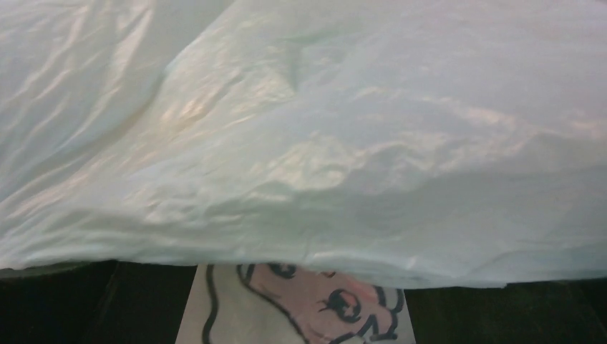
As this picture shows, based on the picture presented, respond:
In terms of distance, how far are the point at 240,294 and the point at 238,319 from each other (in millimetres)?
16

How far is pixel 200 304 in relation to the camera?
0.23 m

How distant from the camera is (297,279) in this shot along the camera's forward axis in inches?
8.17

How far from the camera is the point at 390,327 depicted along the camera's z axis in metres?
0.18

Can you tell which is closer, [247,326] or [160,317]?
[160,317]

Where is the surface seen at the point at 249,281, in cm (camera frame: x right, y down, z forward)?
(-4.2, 7.8, 21.9)

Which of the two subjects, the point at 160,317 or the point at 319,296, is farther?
the point at 319,296

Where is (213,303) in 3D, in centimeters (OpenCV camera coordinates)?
(-6.9, 9.6, 22.4)

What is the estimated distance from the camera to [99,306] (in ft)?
0.25

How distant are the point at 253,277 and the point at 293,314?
3.8cm

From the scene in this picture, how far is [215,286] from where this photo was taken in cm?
22.6

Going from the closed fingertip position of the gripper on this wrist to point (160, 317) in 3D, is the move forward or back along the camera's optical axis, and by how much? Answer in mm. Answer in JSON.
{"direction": "back", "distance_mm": 45}

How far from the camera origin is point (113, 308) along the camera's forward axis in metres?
0.08

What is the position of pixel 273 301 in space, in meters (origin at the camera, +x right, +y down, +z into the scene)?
(-0.024, 0.089, 0.210)

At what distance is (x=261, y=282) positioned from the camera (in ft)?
0.71

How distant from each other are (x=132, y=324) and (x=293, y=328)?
134mm

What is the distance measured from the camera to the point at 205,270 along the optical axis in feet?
0.76

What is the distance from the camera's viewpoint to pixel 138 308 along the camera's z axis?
91 mm

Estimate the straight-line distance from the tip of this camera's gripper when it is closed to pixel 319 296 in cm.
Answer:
8.2

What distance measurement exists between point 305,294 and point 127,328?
13.3 centimetres

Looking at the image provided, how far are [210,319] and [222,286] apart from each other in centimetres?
2.5

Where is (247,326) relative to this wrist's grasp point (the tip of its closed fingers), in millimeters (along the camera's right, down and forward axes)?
(-36, 87, 61)
